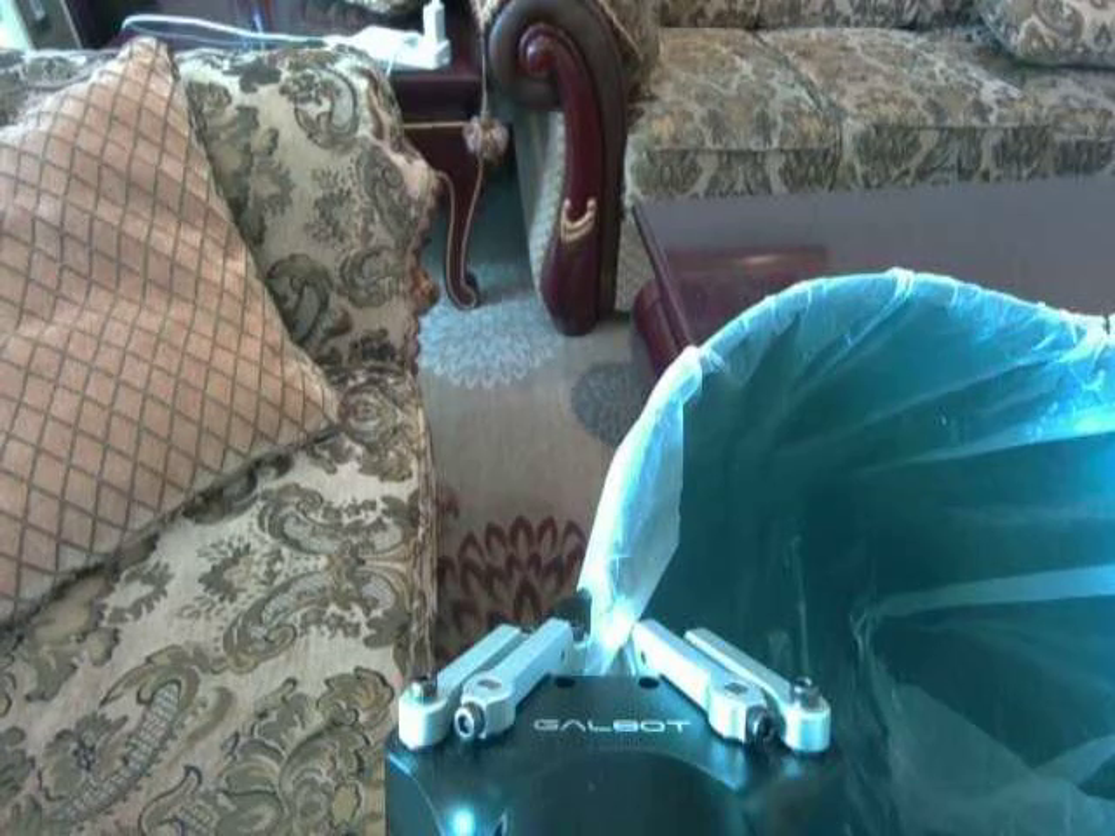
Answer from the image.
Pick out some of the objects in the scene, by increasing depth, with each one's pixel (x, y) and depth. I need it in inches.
1. floral cushion: [241, 669]; 19.9 in
2. floral fabric sofa: [241, 666]; 20.0 in
3. floral cushion: [312, 159]; 28.2 in
4. dark wooden coffee table: [697, 288]; 30.9 in
5. white power strip: [427, 49]; 47.4 in
6. floral fabric sofa: [621, 103]; 48.9 in
7. wooden side table: [438, 107]; 49.0 in
8. floral cushion: [722, 112]; 50.7 in
9. floral cushion: [910, 108]; 52.0 in
10. patterned carpet: [527, 418]; 52.0 in
11. floral cushion: [1077, 105]; 55.2 in

